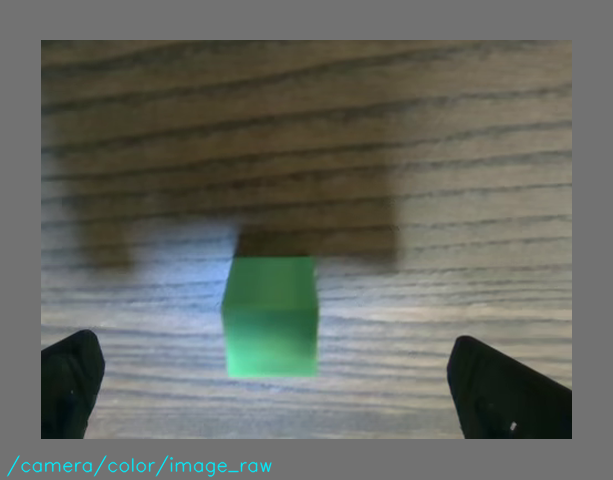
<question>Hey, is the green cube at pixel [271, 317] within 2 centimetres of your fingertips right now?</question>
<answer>yes</answer>
